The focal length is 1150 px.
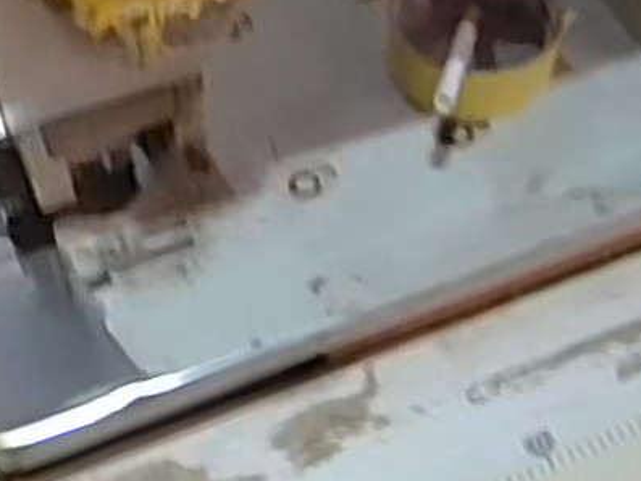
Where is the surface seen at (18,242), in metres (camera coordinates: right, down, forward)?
(-0.121, 0.001, 0.483)

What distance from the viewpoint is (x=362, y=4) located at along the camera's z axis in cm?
55.9

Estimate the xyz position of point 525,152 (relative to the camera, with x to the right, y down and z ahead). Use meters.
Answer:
(0.094, -0.040, 0.515)

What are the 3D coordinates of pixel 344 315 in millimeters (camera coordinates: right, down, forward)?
(11, 30, 465)

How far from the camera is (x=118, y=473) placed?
481 mm

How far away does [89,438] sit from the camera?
1.489 ft

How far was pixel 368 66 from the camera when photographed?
53.7 centimetres

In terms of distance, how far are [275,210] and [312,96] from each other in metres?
0.06

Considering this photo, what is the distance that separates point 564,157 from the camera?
0.51 m

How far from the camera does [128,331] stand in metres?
0.46

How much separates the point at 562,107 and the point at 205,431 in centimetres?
21.9

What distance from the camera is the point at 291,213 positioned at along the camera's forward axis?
0.50 meters

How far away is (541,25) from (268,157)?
14.8 cm

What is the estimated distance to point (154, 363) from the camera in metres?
0.45

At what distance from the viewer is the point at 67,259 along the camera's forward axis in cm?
47.6
